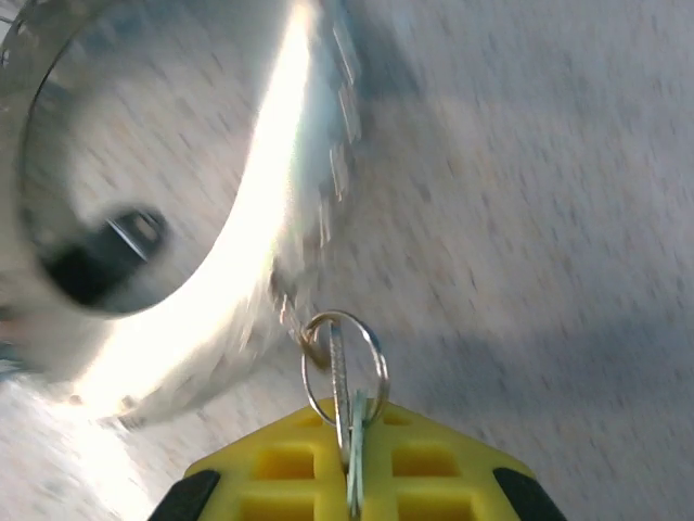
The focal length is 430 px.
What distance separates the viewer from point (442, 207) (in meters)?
0.17

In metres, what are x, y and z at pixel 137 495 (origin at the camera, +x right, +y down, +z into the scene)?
(-0.071, 0.078, 0.142)

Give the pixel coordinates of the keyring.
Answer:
(380, 366)

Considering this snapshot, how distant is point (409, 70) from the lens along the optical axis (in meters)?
0.17

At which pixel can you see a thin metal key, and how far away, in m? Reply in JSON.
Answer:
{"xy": [352, 434], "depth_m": 0.071}

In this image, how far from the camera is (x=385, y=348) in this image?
161mm

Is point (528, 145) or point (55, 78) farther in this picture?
point (528, 145)

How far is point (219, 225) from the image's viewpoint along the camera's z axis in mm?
155

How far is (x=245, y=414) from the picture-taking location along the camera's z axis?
0.15 meters

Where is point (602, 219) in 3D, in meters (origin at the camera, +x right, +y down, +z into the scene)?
(0.110, -0.020, 0.182)

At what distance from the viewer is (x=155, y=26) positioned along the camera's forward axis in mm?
157

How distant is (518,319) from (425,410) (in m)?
0.05

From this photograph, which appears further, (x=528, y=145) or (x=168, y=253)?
(x=528, y=145)

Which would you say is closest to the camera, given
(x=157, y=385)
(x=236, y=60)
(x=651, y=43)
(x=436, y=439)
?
(x=436, y=439)

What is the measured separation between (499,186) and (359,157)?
6.0 cm

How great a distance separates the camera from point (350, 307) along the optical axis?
0.16 meters

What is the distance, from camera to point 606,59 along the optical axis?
0.19 metres

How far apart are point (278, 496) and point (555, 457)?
0.15m

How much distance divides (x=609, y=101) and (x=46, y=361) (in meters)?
0.24
